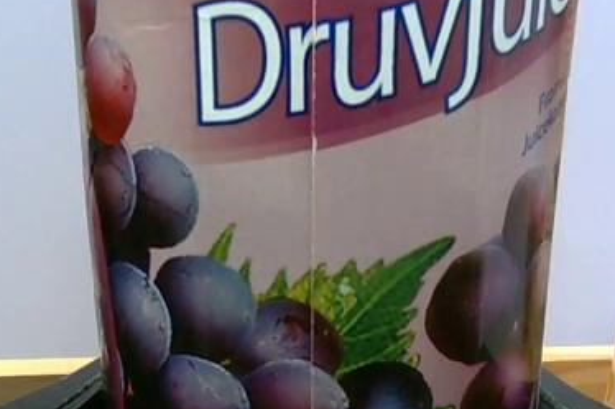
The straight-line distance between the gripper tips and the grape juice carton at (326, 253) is 8 cm.
